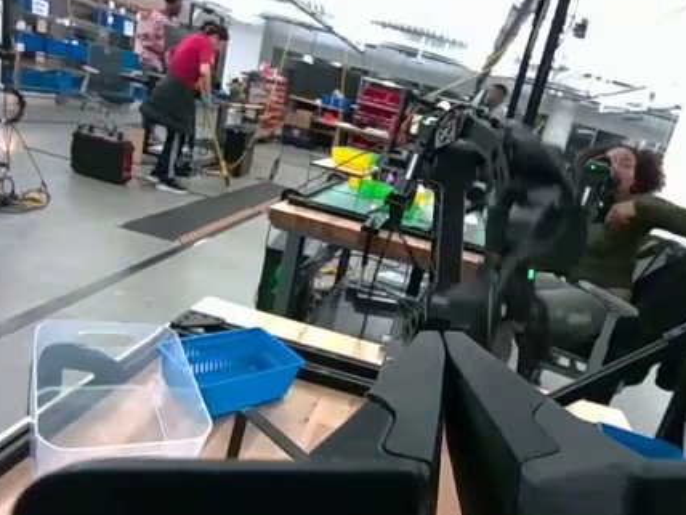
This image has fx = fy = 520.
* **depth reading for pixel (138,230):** 4.1 metres
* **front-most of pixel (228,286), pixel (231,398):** pixel (231,398)
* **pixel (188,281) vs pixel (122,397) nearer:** pixel (122,397)
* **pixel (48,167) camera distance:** 5.2 metres
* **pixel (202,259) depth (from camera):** 3.8 metres
